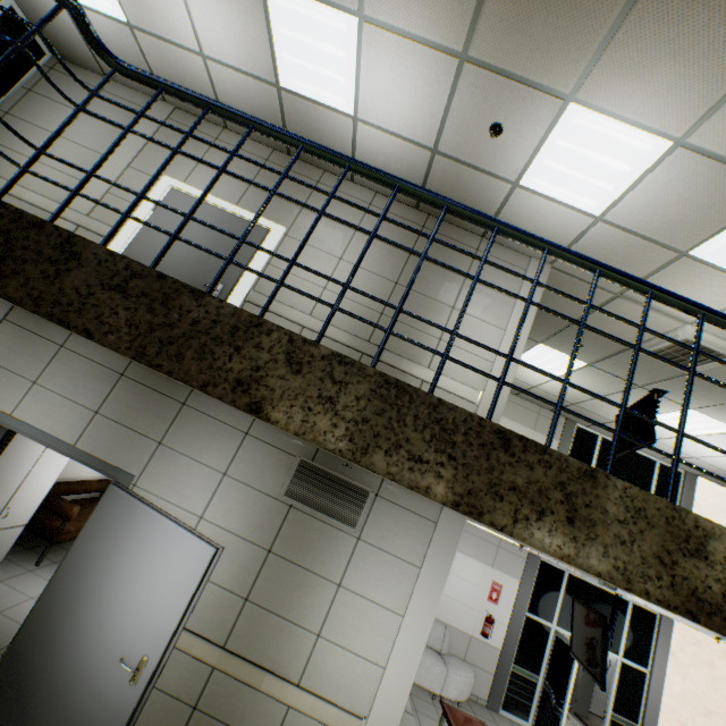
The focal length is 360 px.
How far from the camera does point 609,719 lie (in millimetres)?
7918

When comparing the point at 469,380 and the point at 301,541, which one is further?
the point at 469,380

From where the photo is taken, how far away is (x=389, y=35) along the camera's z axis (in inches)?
131

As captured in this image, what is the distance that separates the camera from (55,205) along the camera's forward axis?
4.73m

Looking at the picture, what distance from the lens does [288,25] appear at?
11.9ft

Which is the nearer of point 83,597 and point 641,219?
point 83,597

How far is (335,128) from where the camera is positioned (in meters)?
4.48

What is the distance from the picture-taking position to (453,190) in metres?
4.56

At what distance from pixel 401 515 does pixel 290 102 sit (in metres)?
5.04

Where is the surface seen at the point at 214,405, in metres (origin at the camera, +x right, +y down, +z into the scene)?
(-1.72, 0.49, 4.21)

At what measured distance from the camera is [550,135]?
11.5ft

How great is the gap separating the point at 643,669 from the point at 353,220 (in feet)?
37.6

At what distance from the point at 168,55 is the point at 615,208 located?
5628 mm

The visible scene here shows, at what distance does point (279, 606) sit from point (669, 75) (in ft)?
18.8

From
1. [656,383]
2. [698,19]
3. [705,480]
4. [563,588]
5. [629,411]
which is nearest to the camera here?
[629,411]

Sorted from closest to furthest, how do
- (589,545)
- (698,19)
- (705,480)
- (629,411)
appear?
(589,545) → (629,411) → (698,19) → (705,480)

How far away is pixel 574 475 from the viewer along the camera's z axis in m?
1.14

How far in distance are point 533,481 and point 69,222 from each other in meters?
6.02

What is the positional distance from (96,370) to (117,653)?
2.85m

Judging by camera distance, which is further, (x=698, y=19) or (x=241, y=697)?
(x=241, y=697)

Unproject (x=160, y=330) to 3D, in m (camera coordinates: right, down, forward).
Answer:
(-0.66, -0.10, 1.17)

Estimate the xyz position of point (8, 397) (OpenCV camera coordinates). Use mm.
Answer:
(-3994, 390, 4090)

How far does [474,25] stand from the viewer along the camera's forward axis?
3000mm
